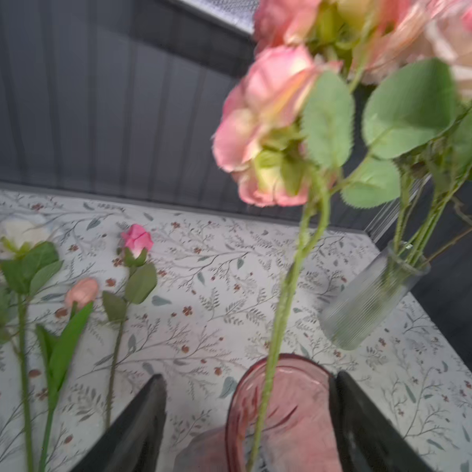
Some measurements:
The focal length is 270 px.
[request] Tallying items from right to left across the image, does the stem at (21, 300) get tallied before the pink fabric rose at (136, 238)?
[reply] no
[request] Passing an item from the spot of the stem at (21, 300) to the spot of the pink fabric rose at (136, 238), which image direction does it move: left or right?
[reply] right
